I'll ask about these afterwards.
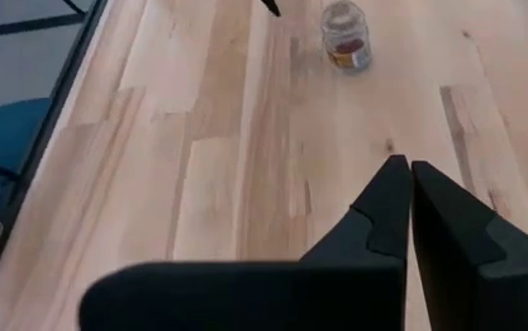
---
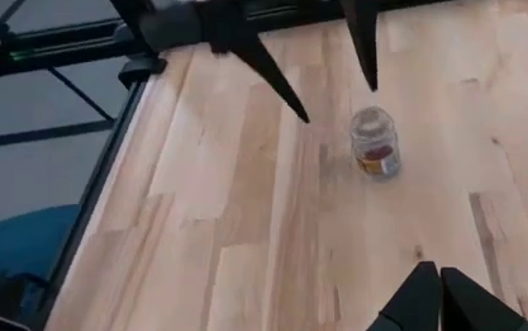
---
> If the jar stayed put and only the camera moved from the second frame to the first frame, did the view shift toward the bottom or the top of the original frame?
The bottom.
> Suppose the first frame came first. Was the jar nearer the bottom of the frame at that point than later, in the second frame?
No.
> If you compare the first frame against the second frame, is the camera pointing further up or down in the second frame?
Up.
